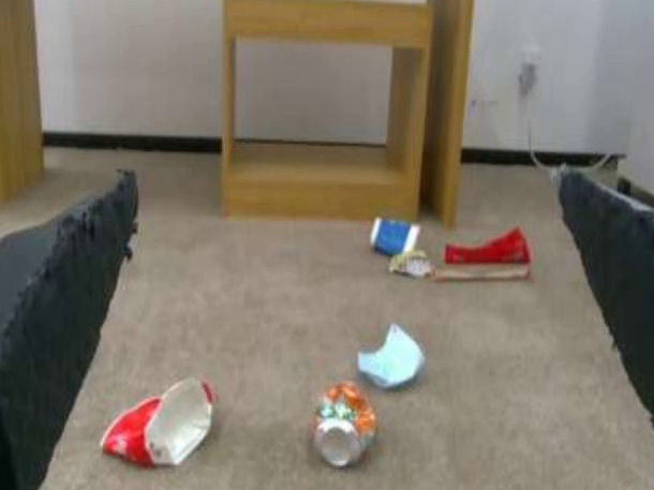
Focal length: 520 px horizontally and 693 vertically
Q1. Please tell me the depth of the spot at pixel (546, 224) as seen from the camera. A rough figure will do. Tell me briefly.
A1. 5ft or so.

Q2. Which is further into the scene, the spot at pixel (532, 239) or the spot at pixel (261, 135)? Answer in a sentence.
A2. The farther one is the spot at pixel (261, 135).

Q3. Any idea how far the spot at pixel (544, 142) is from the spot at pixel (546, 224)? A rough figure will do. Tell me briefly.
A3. Approximately 2ft.

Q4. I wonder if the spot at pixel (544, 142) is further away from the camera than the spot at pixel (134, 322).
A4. Yes.

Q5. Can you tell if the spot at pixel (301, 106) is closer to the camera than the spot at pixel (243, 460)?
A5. No.

